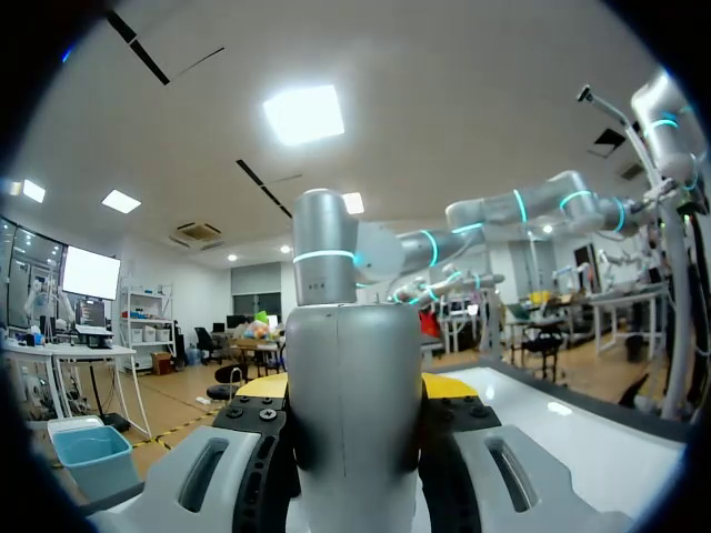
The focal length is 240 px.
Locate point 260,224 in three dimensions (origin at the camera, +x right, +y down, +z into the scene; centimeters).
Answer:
(-170.5, -84.9, 368.3)

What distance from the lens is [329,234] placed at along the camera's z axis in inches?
13.59

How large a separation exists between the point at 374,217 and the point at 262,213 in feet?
6.136

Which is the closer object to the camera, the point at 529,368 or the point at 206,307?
the point at 529,368

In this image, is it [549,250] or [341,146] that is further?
[549,250]

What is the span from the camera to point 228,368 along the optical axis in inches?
55.03

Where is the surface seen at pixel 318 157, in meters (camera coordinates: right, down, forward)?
(-0.460, -1.269, 2.284)

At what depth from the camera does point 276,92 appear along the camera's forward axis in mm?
1353

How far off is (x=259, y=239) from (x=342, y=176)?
2.394m

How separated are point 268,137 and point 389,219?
2657mm

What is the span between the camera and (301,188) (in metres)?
2.853

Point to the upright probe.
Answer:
(353, 389)

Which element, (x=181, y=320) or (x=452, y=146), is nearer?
(x=452, y=146)

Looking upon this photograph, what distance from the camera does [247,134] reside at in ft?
5.704

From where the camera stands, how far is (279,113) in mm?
1506

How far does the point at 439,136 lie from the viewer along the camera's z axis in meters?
2.025

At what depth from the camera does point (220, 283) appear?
5.212 meters

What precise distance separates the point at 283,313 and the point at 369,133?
423.4cm
